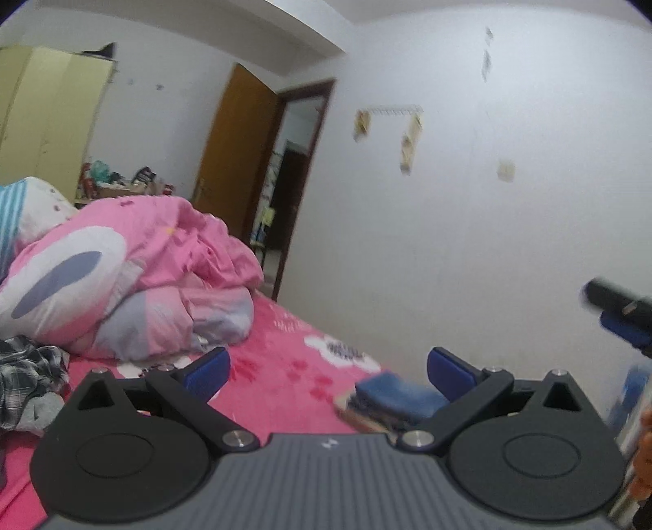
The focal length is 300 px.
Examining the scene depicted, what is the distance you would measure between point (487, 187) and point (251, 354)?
4.219ft

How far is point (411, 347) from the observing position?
153.0 cm

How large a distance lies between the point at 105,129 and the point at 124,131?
0.191 meters

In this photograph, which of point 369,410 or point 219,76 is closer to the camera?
point 369,410

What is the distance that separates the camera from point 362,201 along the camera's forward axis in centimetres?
182.4

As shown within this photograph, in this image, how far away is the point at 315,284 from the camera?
81.70 inches

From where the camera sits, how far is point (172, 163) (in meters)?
2.279

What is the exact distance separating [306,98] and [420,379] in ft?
8.231

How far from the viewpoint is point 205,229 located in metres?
1.143

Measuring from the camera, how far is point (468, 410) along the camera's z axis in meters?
0.068

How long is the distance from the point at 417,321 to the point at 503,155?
98.3 centimetres

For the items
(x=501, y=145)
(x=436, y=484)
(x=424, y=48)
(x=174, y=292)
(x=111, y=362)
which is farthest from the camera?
(x=424, y=48)

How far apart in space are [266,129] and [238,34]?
107.2cm

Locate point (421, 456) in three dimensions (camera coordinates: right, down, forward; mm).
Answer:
(19, 39, 52)

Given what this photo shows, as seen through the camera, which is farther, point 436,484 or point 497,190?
point 497,190

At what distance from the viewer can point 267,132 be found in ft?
8.910

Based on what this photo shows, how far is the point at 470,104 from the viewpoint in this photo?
4.319 ft

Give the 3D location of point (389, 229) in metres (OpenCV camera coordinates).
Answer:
(0.345, -0.255, 1.673)

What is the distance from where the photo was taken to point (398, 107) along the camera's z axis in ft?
5.400

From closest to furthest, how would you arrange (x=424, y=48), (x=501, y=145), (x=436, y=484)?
1. (x=436, y=484)
2. (x=501, y=145)
3. (x=424, y=48)

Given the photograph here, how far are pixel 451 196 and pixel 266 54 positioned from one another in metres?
2.371

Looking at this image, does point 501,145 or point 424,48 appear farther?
point 424,48

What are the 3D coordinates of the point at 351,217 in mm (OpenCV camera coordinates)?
(138, -366, 1881)
